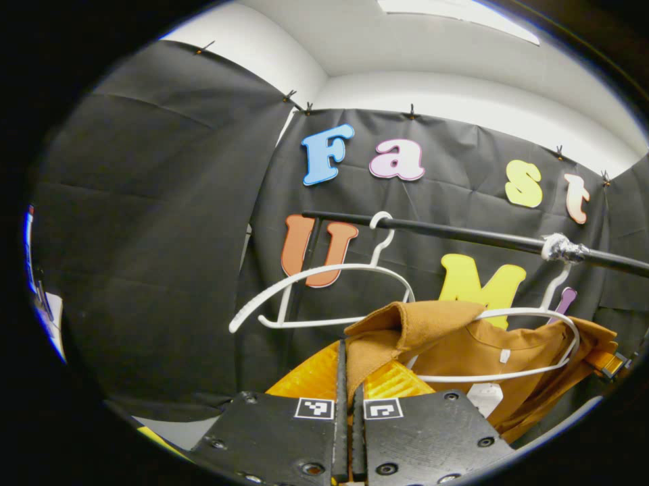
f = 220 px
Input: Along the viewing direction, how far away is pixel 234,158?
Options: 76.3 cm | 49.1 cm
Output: 76.3 cm
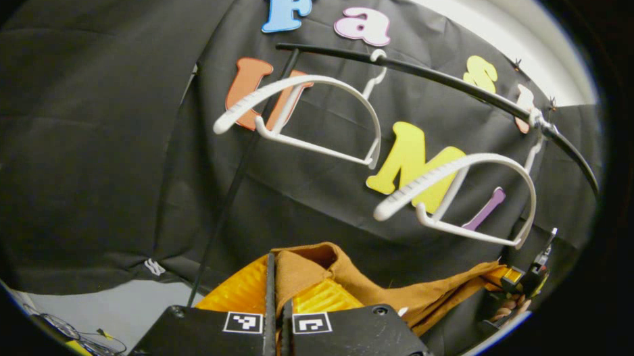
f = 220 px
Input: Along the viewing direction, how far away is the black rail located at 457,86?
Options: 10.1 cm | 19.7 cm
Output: 19.7 cm
